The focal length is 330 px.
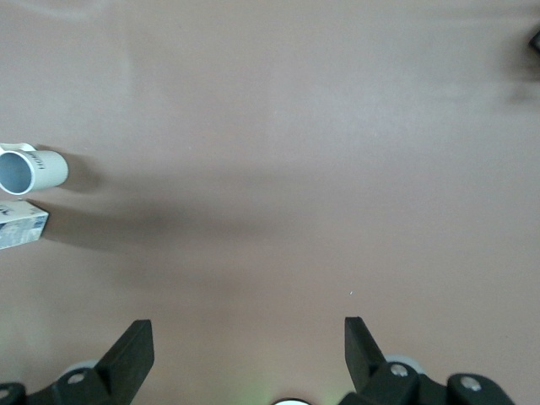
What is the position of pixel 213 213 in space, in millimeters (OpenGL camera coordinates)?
(-123, -21, -684)

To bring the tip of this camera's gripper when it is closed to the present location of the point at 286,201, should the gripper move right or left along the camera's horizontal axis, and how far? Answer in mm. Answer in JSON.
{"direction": "right", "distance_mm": 40}

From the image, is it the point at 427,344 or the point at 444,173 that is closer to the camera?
the point at 444,173

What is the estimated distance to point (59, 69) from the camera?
25.91 inches

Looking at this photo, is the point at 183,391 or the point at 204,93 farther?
the point at 183,391

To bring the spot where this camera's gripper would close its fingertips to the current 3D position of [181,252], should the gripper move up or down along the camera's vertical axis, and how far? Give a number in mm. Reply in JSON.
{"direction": "down", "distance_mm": 47}

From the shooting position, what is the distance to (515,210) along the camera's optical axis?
60.9cm

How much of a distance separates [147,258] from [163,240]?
0.060m

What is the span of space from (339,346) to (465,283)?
29.1 cm

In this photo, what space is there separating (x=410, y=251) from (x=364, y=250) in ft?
0.298

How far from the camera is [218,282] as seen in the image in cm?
71.5

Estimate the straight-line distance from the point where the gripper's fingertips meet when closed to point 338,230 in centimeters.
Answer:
51.6

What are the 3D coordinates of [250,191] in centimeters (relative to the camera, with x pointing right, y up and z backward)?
(-4.5, 2.6, -66.4)

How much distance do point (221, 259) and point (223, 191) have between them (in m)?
0.148

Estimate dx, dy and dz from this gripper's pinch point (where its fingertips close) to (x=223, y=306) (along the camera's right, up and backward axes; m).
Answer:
(-0.098, -0.169, -0.562)

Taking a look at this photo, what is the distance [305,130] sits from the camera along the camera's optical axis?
627 millimetres

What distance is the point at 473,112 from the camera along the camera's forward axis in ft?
1.916

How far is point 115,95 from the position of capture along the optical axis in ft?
2.153

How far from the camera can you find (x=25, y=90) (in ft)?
2.216

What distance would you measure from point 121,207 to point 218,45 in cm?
39.5

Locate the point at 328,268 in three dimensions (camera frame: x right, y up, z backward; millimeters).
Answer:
(117, -135, -678)

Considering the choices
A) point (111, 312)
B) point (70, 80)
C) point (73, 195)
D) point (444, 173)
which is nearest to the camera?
point (444, 173)

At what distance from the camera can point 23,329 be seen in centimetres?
80.8

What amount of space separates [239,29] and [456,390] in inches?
25.37

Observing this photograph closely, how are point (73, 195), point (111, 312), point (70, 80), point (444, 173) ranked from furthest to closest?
point (111, 312)
point (73, 195)
point (70, 80)
point (444, 173)

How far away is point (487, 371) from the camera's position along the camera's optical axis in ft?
2.238

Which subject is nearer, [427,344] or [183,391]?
[427,344]
